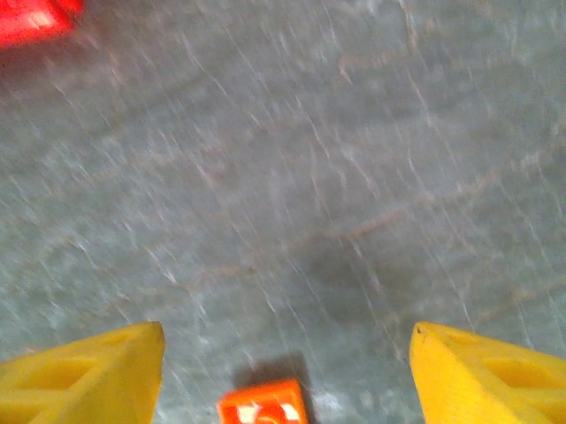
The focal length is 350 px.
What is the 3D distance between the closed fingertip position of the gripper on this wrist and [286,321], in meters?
0.055

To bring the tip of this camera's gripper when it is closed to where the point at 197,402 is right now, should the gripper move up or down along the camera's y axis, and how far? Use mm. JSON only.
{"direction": "down", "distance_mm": 49}

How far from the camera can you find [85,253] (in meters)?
0.161

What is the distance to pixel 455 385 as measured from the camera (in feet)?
0.233

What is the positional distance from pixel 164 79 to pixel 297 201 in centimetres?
8.5

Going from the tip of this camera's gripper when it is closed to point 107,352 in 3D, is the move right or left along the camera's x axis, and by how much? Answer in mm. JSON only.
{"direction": "left", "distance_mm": 38}

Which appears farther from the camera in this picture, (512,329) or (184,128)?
(184,128)

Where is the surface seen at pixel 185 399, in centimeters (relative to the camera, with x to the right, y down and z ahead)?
(-4.5, 8.4, 15.1)

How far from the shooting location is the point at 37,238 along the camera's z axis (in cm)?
16.5

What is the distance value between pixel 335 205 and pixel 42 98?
0.153 m

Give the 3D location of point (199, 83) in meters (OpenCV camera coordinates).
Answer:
(-0.040, -0.058, 0.158)

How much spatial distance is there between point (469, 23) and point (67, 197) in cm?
19.6

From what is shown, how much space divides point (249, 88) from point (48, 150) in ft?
0.340

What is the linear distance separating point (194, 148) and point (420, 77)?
103 mm

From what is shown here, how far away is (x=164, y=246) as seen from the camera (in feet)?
0.512

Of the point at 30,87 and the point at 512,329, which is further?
the point at 30,87

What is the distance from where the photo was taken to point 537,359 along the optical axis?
70 mm

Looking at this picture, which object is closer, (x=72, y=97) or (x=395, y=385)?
(x=395, y=385)

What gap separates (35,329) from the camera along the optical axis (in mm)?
163

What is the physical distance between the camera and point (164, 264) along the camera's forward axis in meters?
0.156

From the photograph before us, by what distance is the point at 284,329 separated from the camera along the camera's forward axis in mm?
147

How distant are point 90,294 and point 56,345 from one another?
1.18 inches

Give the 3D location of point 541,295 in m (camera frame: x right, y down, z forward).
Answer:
(0.099, 0.034, 0.133)

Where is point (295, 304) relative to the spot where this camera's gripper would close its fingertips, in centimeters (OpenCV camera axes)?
(0.4, 0.5, 5.3)

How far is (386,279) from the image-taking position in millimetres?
142
